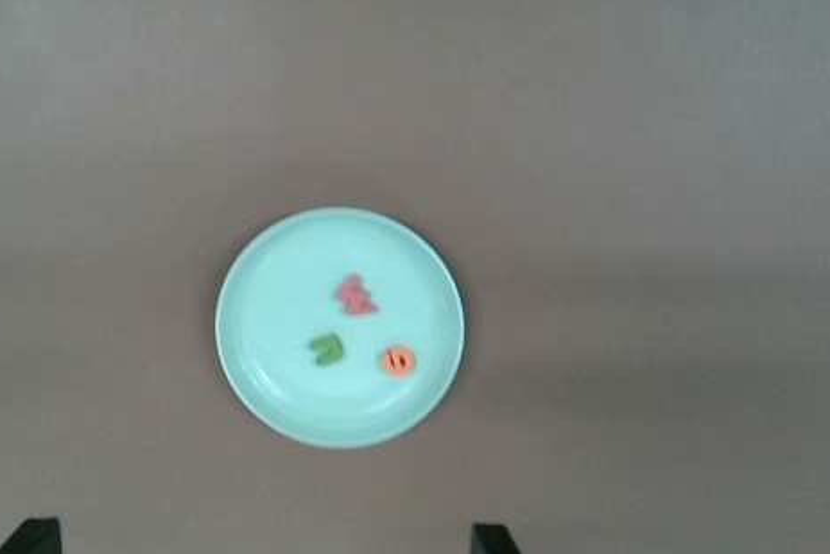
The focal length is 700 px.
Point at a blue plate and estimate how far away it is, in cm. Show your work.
Pixel: (339, 323)
Edges: (216, 328), (463, 328)
Size in the image = 463 - 216 = 247 px
Physical size ≈ 19.9 cm
Depth = focal length · physical size / size in the image = 700 · 19.9 / 247 = 56.4 cm
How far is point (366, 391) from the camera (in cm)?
58.8
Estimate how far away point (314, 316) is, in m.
0.57
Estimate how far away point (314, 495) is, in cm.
61.8
